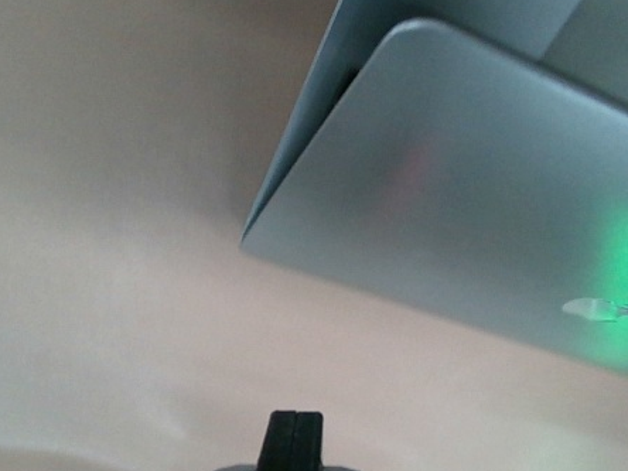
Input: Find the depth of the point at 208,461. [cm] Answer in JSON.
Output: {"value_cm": 47}
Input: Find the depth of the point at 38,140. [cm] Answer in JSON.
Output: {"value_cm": 27}
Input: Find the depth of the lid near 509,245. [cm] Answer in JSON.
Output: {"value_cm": 29}
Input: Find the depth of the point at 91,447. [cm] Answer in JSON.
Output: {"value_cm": 46}
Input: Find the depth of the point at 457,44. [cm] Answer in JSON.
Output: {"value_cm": 23}
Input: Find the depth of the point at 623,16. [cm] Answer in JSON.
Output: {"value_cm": 21}
